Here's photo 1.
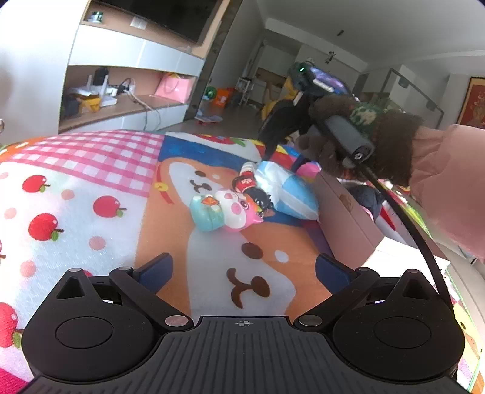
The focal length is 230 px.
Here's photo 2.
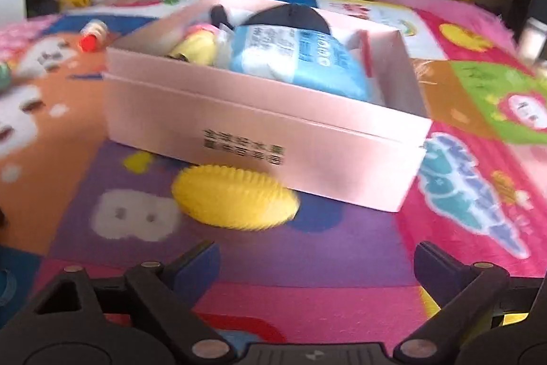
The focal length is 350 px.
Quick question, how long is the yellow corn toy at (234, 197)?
2.8 inches
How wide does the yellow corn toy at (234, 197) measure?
1.3 inches
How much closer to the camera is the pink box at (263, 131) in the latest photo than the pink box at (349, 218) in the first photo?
2.1 inches
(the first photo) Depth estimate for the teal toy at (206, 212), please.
7.9 inches
